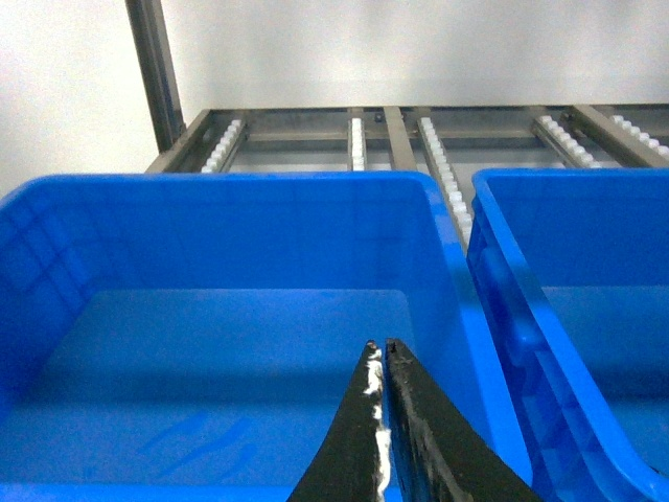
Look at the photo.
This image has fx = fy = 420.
Distance of the point at (x=407, y=323) relative to the point at (x=170, y=151), in cm?
about 62.4 cm

How far are the point at (x=512, y=139) and the point at (x=15, y=441) from each other, in cm?
about 105.2 cm

What's the depth of the point at (x=407, y=323) in this frame, in cm?
about 47.6 cm

Estimate depth: the point at (x=144, y=318). Use cm.
about 49.0 cm

